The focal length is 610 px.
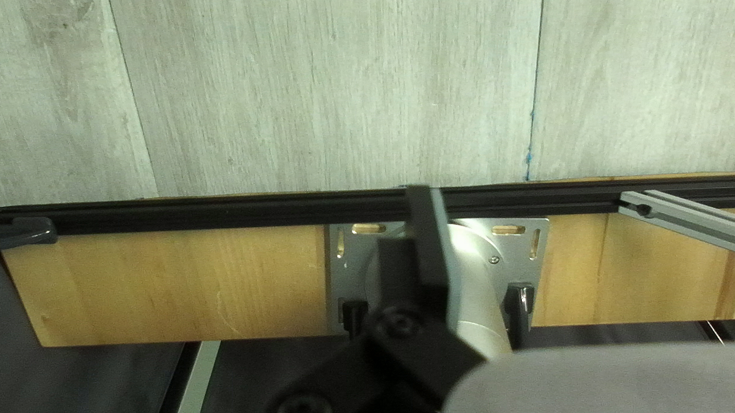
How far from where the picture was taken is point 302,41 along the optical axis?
0.452m

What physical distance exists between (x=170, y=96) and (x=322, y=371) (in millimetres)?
411

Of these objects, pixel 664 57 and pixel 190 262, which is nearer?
pixel 664 57

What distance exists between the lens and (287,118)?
18.93 inches

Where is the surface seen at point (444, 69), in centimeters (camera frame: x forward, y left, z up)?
(46.1, -5.7, 10.3)

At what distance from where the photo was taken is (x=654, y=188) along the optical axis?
1.621ft

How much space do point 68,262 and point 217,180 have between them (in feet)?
0.553

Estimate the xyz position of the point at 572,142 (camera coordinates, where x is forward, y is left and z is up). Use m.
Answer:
(0.489, -0.162, 0.051)

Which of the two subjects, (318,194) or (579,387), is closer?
(579,387)

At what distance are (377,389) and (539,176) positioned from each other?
1.411 feet

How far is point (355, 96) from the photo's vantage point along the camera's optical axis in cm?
47.2

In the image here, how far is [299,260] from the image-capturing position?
548 mm

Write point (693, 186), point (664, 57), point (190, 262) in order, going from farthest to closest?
point (190, 262)
point (693, 186)
point (664, 57)

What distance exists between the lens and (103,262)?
55.1cm

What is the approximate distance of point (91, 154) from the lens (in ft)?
1.630

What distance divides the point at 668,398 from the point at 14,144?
532 millimetres

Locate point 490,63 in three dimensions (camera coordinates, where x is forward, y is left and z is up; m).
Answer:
(0.459, -0.091, 0.106)

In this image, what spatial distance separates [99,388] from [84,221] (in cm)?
24.7

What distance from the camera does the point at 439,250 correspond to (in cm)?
11.9

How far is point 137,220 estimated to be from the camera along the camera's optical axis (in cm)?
51.3

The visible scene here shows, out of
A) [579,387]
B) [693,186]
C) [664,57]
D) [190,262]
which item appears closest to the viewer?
[579,387]

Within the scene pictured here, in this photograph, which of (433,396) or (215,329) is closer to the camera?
(433,396)

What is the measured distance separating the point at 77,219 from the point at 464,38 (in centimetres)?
34.7
